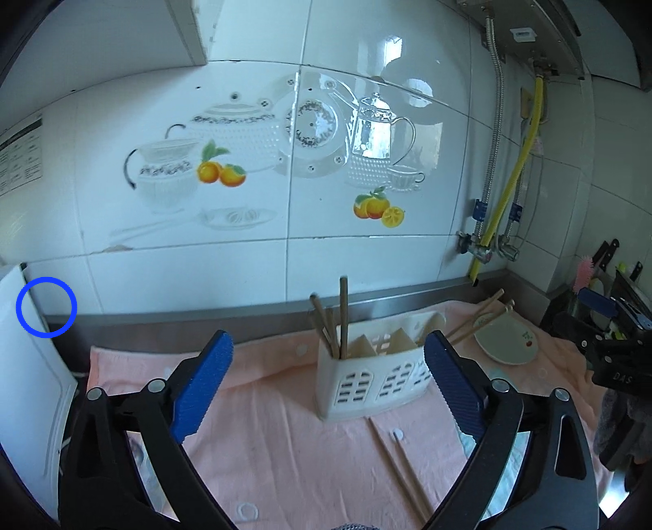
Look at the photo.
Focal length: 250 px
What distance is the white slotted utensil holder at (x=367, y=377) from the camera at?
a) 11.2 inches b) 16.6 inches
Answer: a
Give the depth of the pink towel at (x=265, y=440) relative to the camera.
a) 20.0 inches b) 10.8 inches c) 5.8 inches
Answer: b
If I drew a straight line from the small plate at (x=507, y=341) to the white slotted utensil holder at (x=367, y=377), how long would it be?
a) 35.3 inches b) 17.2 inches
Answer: b
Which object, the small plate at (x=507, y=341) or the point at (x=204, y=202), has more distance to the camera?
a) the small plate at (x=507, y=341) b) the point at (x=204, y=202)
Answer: a
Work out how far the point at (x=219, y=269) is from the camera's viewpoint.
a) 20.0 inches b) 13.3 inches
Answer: b
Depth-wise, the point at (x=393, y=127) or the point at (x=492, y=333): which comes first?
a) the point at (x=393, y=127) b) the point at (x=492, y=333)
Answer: a
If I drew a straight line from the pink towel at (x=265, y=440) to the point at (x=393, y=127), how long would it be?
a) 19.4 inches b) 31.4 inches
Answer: a
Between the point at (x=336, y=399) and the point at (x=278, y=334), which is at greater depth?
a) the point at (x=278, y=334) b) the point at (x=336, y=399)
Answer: a
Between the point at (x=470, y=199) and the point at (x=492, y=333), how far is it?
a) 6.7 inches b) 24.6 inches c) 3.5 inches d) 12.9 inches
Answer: d
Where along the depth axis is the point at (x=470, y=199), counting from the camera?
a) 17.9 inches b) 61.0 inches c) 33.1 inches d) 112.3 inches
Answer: a
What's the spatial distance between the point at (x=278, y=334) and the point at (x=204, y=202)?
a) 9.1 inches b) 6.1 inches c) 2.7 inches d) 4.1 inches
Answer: a
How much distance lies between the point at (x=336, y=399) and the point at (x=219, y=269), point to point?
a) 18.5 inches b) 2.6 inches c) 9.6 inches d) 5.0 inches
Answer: c
